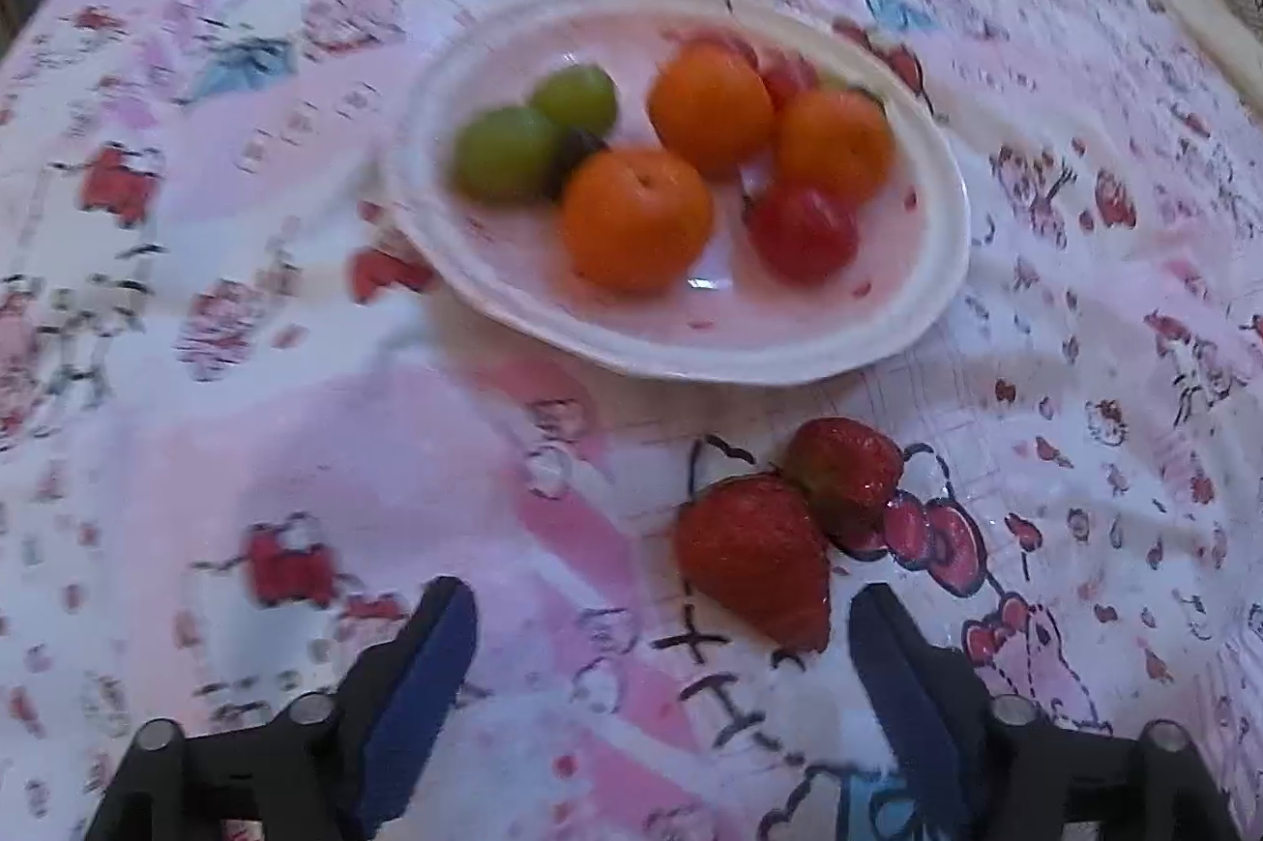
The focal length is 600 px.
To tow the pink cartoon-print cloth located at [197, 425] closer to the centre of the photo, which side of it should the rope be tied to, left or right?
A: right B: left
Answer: A
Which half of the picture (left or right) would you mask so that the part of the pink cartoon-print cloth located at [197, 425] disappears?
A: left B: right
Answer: A
